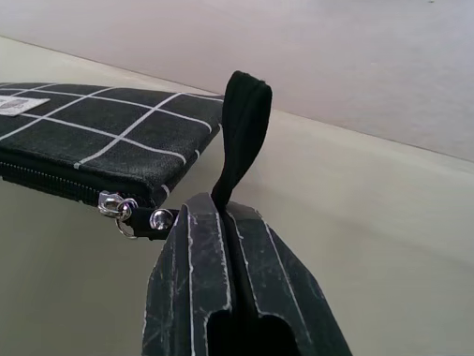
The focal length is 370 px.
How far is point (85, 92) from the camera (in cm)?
18.4
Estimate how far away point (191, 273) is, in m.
0.062
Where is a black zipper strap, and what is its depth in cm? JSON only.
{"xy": [242, 134], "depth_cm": 8.5}
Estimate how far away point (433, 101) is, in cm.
21.8
